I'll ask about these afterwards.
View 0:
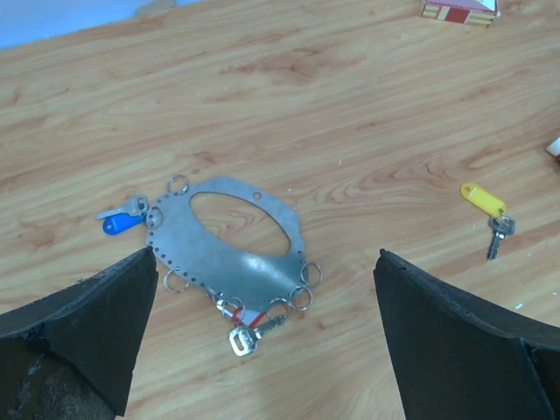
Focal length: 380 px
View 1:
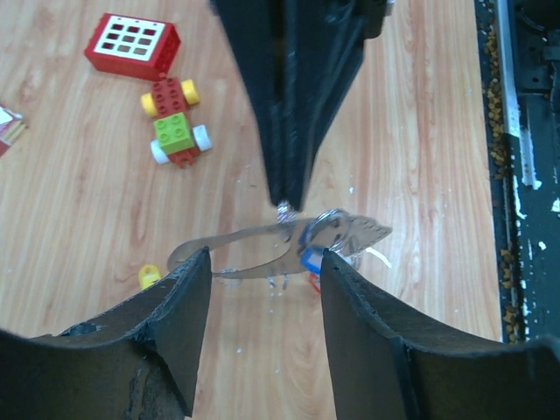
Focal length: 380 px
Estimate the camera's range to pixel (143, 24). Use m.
0.447 meters.
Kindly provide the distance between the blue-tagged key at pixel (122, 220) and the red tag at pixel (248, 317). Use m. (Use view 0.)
About 0.161 meters.
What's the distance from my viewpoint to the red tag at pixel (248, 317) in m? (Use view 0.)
Somewhere near 0.344 meters.
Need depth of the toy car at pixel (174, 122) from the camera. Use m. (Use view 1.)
Approximately 0.380 meters.
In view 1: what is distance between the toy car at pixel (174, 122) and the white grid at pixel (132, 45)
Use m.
Close to 0.137 meters.
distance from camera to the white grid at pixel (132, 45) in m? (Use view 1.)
Approximately 0.439 meters.
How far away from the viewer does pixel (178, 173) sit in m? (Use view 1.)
Roughly 0.419 meters from the viewpoint.
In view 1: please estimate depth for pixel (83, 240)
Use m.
The camera is 0.404 meters from pixel (83, 240).
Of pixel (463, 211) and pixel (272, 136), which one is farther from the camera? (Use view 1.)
It's pixel (463, 211).
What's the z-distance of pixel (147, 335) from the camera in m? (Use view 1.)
Somewhere near 0.072 meters.
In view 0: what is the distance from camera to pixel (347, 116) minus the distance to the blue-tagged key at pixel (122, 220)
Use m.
0.058 meters, approximately.
